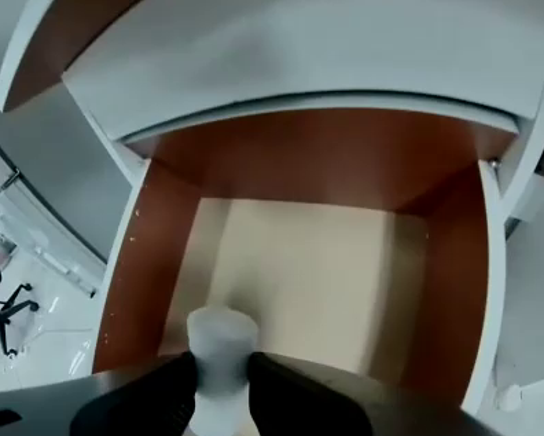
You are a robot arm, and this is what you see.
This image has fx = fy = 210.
The open desk drawer located at (142,267) lies at roughly 19.7cm from the camera.
From where the picture was taken, the surface at (217,319) is about 9.9cm away.
A straight line from the surface at (318,195) to the open desk drawer located at (142,267) would be 21.5cm long.
Of the surface at (210,99) and the surface at (312,200), the camera is farther from the surface at (312,200).
Along the camera's viewing axis, the surface at (228,389) is 9.1cm out.
The surface at (324,223) is more remote from the camera than the surface at (129,257) by 6.9cm.
From where the picture was taken, the surface at (318,195) is about 23.6cm away.
